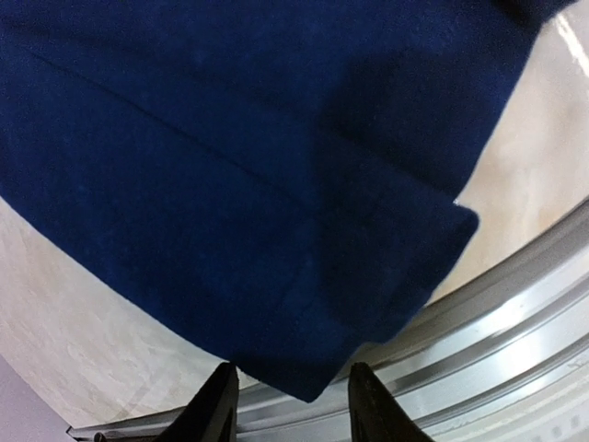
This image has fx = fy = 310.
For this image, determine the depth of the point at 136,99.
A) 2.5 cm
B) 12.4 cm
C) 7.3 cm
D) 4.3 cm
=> C
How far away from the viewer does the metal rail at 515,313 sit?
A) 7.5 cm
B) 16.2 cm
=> A
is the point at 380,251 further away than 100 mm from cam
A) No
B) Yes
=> A
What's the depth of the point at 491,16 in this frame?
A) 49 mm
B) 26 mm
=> A
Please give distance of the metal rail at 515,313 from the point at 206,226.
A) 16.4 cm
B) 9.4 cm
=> B
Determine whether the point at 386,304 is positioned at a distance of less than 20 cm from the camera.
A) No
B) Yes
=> B
